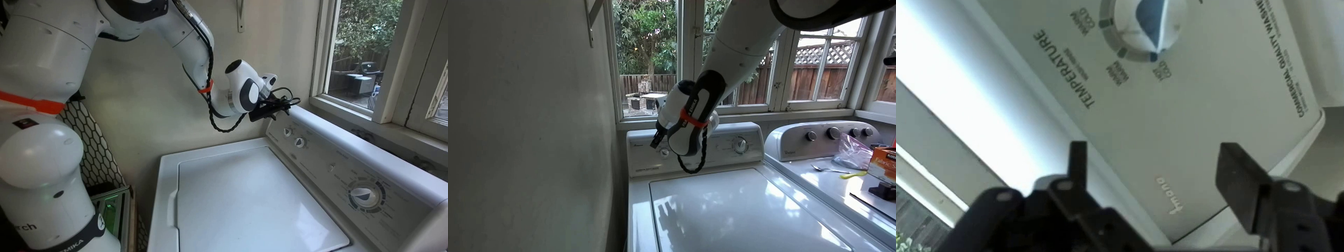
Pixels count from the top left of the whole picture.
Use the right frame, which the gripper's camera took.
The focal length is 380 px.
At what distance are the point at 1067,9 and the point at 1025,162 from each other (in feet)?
0.269

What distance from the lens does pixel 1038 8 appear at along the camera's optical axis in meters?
0.176

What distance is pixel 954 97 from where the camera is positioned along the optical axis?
0.178m

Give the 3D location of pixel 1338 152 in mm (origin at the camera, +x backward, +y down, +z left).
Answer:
(-357, 23, -192)

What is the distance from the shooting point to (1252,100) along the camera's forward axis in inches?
9.84

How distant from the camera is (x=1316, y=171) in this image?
1.164 feet

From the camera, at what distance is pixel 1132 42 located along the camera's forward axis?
0.642ft

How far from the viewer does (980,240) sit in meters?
0.092

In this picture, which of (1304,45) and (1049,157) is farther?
(1304,45)

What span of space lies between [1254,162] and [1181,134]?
0.091 m

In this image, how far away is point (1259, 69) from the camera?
9.62 inches

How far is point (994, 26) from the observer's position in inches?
6.47

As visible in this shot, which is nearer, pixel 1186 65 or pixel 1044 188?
pixel 1044 188

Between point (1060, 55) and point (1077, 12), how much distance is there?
2.3 centimetres

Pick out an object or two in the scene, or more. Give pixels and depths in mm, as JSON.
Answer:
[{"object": "temperature knob", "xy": [1150, 12], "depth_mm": 188}]

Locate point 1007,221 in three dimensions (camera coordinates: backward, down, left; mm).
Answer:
(-102, 26, 31)

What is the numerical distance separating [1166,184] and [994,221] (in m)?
0.161

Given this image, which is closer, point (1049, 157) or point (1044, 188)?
point (1044, 188)
